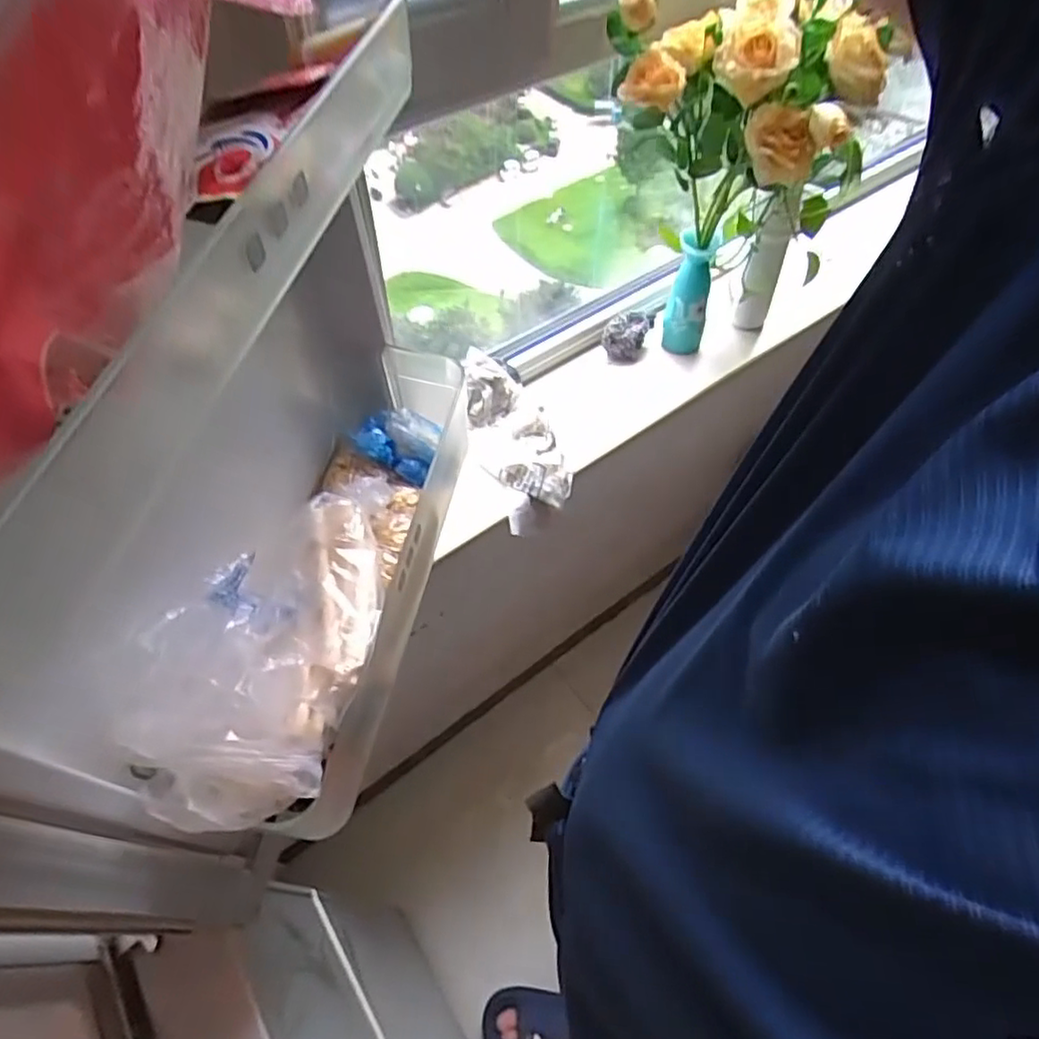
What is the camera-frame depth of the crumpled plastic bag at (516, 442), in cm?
90.8
